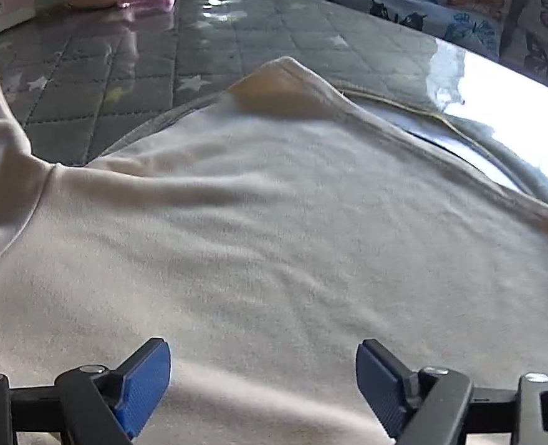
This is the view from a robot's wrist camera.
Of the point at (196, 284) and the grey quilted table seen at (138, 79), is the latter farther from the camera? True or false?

True

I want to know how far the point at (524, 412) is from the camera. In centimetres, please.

6.8 centimeters or so.

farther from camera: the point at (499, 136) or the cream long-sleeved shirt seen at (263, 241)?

That would be the point at (499, 136).

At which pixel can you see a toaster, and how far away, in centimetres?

No toaster in view, so I can't say.

